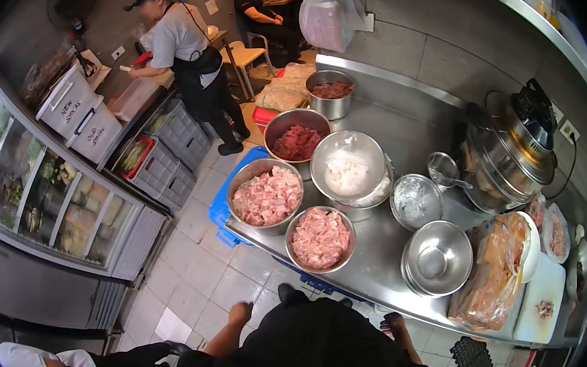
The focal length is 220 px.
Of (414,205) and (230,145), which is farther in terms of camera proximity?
(230,145)

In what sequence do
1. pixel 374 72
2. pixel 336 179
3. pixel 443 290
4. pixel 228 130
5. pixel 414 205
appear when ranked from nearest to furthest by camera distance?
pixel 443 290 < pixel 336 179 < pixel 414 205 < pixel 374 72 < pixel 228 130

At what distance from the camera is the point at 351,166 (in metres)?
0.525

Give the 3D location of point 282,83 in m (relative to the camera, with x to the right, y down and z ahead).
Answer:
(-0.053, -0.501, 1.006)

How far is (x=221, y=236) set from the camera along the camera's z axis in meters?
0.966

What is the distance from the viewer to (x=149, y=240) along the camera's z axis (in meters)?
1.464

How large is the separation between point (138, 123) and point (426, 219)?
1671 millimetres

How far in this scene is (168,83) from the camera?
1258 millimetres

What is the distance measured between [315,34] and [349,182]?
1.630 feet

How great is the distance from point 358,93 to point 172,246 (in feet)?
5.822

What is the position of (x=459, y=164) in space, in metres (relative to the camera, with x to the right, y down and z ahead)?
(0.535, -0.067, 0.548)

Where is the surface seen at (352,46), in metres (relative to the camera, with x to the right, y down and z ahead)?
(0.209, -0.478, 0.628)

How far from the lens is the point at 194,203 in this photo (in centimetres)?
176.9

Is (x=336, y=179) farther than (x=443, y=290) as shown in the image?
Yes

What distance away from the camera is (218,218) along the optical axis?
986 millimetres

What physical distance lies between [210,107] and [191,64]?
38.7cm

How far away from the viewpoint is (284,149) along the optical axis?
0.669m

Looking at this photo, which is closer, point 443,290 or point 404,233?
point 443,290

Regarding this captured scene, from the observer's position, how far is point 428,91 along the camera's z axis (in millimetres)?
673

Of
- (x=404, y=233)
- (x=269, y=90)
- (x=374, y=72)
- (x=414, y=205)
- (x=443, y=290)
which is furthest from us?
(x=374, y=72)

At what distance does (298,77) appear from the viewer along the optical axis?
1015 mm

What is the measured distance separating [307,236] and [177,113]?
5.026 feet

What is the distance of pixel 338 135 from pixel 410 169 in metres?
0.316
